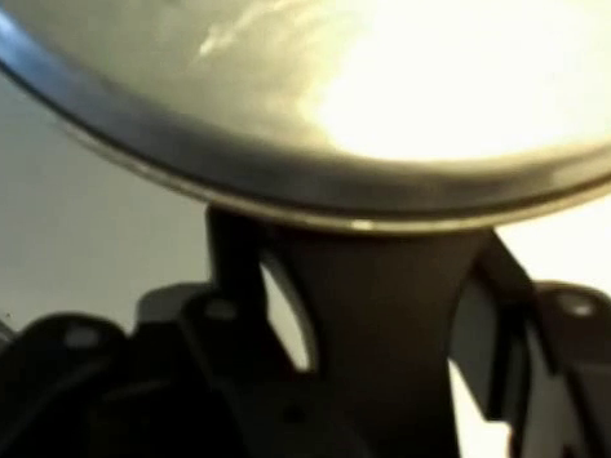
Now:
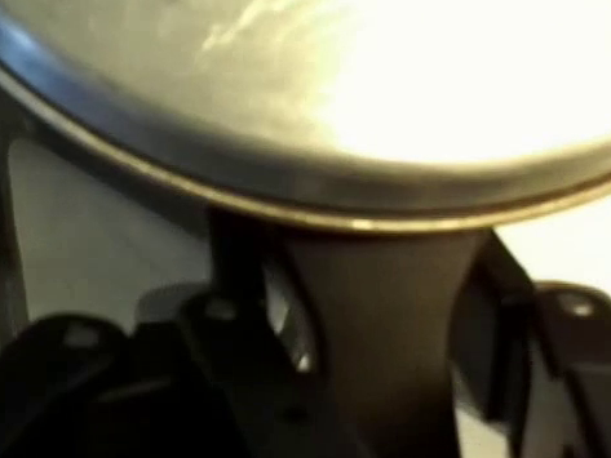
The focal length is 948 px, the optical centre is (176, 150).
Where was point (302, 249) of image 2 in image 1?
moved
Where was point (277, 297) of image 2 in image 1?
moved
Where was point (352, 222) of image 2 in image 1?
moved
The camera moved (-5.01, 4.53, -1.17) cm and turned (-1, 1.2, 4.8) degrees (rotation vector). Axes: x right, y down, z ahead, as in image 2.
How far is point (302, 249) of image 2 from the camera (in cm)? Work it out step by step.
Same point in image 1: it moved, so can't triangulate
Depth by eye ≈ 13.2 cm
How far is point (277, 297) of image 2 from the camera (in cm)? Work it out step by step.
Same point in image 1: it moved, so can't triangulate
Depth by eye ≈ 13.8 cm
